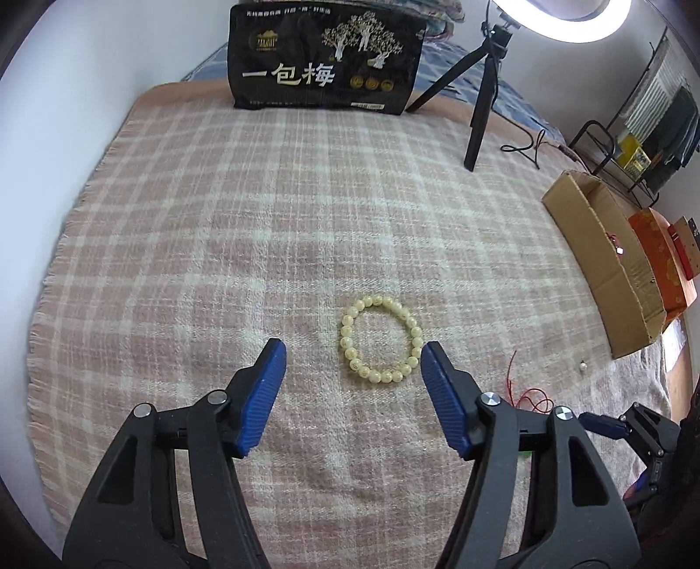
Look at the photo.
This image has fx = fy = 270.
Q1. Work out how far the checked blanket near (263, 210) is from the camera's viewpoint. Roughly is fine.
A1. Depth: 21cm.

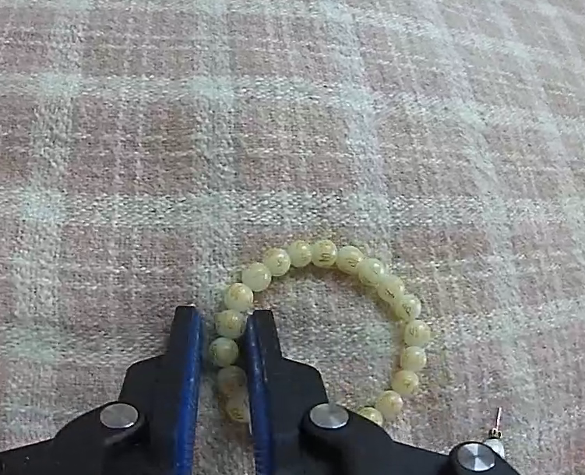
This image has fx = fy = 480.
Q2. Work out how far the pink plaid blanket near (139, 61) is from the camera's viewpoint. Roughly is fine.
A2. Depth: 14cm.

